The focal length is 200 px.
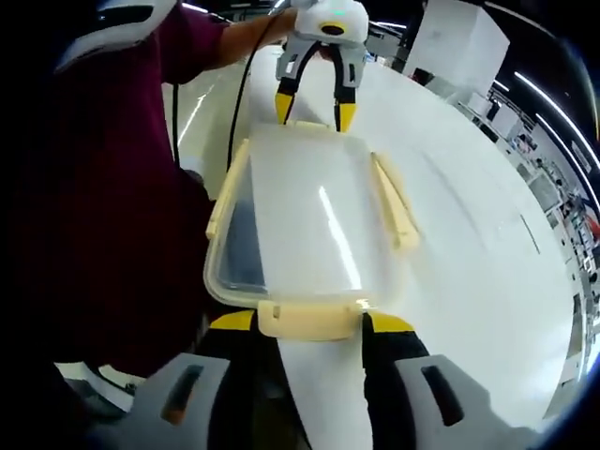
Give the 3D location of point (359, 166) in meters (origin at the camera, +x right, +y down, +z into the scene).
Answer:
(0.054, -0.070, 0.211)

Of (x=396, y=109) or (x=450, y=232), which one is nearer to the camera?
(x=450, y=232)

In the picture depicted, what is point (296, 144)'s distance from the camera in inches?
8.39

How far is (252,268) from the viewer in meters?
0.133

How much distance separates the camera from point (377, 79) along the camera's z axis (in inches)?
23.67

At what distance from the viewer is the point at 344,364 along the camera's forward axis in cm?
10.3

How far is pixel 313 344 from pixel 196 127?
214.2cm

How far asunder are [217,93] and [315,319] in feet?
10.091

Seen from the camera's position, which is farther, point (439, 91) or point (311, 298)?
point (439, 91)

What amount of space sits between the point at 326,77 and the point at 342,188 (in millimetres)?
466

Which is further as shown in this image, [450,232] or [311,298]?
[450,232]

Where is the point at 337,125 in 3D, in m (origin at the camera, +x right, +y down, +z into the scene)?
(0.032, -0.129, 0.224)

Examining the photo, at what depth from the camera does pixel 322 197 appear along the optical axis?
0.575 ft

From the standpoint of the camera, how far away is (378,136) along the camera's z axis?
0.265 meters

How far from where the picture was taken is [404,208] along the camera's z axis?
16.6cm

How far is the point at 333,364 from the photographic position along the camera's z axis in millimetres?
103

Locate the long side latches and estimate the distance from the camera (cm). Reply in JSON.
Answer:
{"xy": [226, 187], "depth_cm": 15.1}

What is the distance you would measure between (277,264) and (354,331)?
0.070 metres
